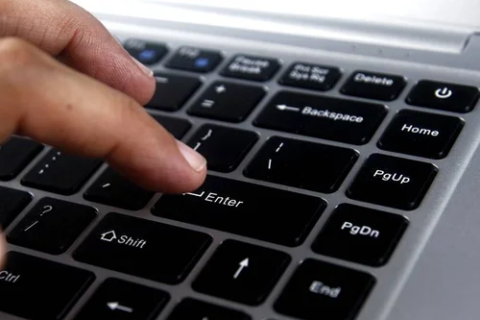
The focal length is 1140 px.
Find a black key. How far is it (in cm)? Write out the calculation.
Position in the image: (246, 210)
Edges: (159, 201), (317, 218)
Apparent size = sqrt((317 - 159)^2 + (218 - 201)^2) = 159 px
Actual size ≈ 3.4 cm
Depth = focal length * actual size / apparent size = 1140 * 3.4 / 159 = 24.4 cm
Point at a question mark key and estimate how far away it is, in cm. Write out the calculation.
Position in the image: (52, 226)
Edges: (8, 240), (96, 211)
Apparent size = sqrt((96 - 8)^2 + (240 - 211)^2) = 93 px
Actual size ≈ 2.0 cm
Depth = focal length * actual size / apparent size = 1140 * 2.0 / 93 = 24.5 cm
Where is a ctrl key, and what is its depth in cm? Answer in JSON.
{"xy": [36, 288], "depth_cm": 23.6}
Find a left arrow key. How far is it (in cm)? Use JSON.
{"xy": [119, 312], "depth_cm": 22.6}
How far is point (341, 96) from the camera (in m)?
0.28
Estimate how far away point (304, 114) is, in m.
0.27
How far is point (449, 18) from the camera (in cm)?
28.7
